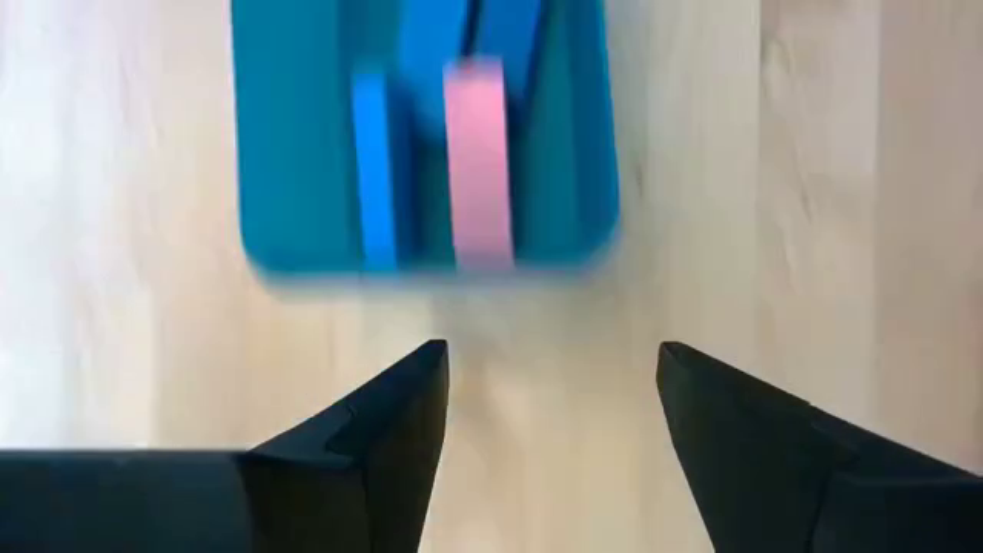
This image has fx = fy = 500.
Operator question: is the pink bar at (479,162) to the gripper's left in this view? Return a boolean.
true

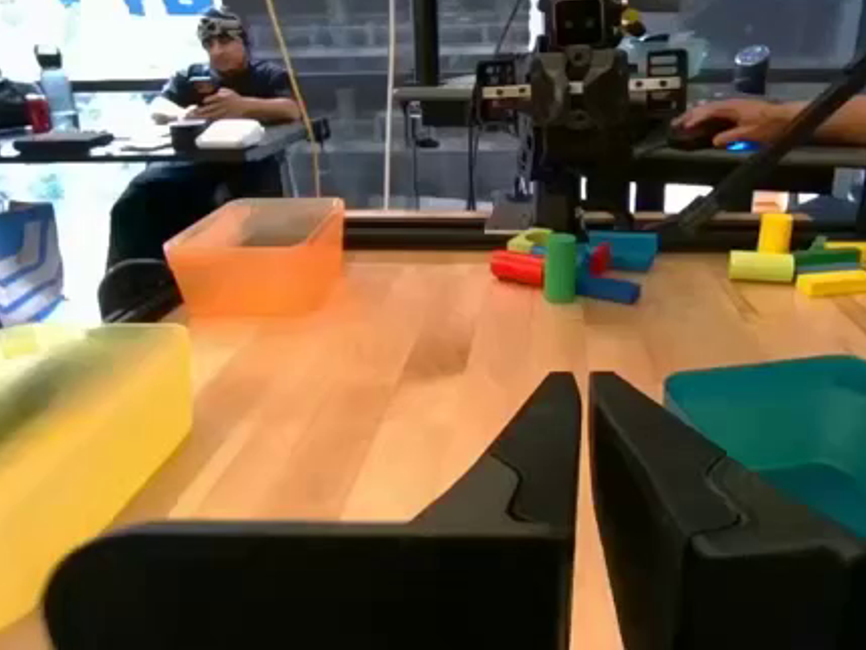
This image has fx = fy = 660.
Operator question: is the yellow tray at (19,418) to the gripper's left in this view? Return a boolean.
true

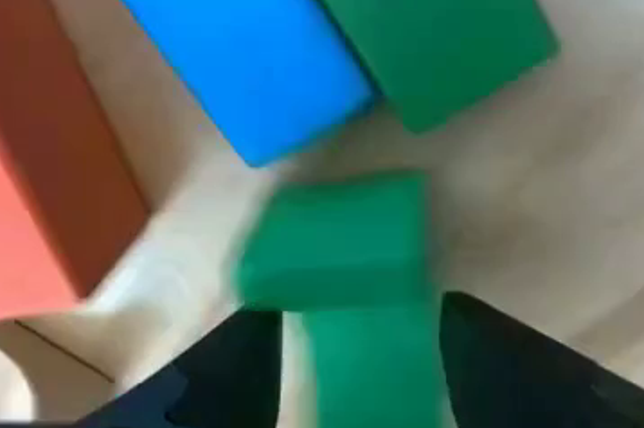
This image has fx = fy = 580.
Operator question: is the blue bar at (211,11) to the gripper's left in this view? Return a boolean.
true

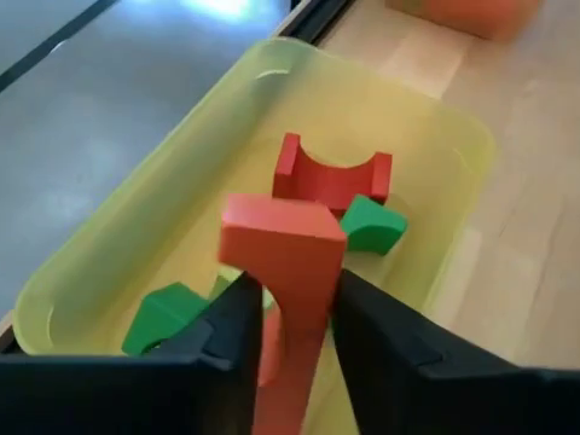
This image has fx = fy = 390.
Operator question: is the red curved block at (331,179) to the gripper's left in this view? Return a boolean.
false

